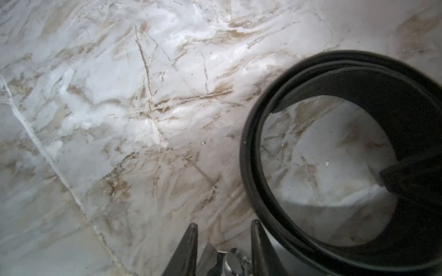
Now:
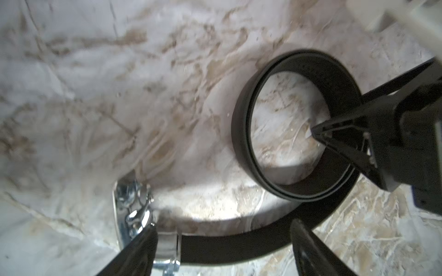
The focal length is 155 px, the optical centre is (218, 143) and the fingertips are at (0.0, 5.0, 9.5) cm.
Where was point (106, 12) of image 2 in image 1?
[200, 75]
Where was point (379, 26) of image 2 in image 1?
out of view
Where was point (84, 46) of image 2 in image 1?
[181, 103]
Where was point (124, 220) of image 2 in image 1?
out of view
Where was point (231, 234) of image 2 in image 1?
out of view
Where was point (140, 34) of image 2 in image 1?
[227, 87]
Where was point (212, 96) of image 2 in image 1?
[303, 142]
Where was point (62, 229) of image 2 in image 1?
out of view
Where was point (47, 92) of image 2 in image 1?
[148, 142]
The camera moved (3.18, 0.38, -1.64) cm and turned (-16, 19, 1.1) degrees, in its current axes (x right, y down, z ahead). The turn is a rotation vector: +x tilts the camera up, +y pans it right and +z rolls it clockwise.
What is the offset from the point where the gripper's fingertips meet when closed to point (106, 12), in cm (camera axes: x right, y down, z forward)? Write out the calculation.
In image 1: (200, 75)
Lens distortion: small
With the camera's turn undone = (200, 75) rotated by (16, -19, -1.1) degrees = (131, 2)
Shift in x = 131 - 106 = 25 px
Pixels from centre = 131 - 218 = -87 px
Depth = (focal length * move right - pixels from centre * move ahead) / shift = (155 * 3.18 - (-87) * (-1.64)) / 25 = (492.9 - 142.68) / 25 = 350.22 / 25 = 14.0 cm
Right of the camera ~ -10.1 cm
Down from the camera ~ -11.1 cm
Offset = (right, down, depth) - fingertips = (-10.1, -11.1, 14.0) - (0.0, 5.0, 9.5) = (-10.1, -16.1, 4.5) cm
Between the fingers? no
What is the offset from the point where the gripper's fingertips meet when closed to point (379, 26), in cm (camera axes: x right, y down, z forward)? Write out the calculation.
In image 1: out of view, so can't triangulate
Depth ~ 9.2 cm
Right of the camera ~ 9.5 cm
Down from the camera ~ -6.5 cm
Offset = (right, down, depth) - fingertips = (9.5, -6.5, 9.2) - (0.0, 5.0, 9.5) = (9.5, -11.5, -0.3) cm
Between the fingers? no
